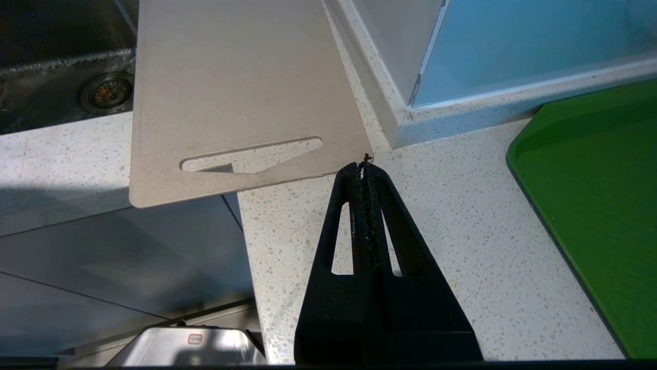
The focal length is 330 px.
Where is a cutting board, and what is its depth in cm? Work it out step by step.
Position in the image: (243, 89)
Edges: (134, 103), (355, 103)
Apparent size = 355 - 134 = 221 px
Physical size ~ 25.7 cm
Depth = focal length * physical size / apparent size = 330 * 25.7 / 221 = 38.4 cm
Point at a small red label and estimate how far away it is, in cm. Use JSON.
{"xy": [195, 338], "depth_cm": 84.1}
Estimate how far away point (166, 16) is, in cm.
44.9
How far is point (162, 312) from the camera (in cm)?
90.1
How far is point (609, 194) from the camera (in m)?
0.341
